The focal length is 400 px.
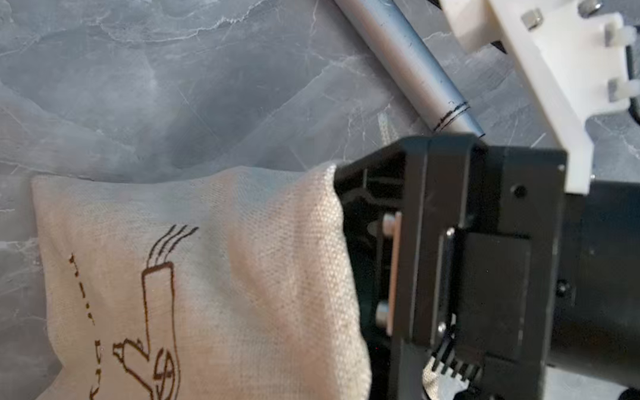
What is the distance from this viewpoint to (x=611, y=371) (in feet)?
0.322

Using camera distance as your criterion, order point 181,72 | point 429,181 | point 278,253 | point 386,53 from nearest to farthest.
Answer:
point 429,181 → point 278,253 → point 386,53 → point 181,72

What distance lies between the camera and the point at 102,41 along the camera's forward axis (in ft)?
1.070

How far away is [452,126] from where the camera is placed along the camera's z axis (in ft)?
0.909

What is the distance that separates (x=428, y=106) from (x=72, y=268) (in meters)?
0.243

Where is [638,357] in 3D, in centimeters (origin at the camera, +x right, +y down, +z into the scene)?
(7.9, 3.7, 9.2)

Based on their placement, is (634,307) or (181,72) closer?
(634,307)

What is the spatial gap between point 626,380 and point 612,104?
74 mm

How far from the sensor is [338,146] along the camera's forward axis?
300mm

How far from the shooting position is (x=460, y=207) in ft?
0.277

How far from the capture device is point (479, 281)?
90 millimetres

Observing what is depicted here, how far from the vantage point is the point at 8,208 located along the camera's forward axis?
0.943ft

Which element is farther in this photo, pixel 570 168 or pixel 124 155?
pixel 124 155

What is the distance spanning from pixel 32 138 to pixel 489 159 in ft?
1.061

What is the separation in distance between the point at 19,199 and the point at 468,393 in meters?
0.312

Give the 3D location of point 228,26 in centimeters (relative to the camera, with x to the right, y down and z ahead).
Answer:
(-7.2, -12.9, 33.0)

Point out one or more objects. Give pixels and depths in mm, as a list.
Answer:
- microphone [371, 15]: 297 mm

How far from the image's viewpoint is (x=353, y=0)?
30.2 centimetres
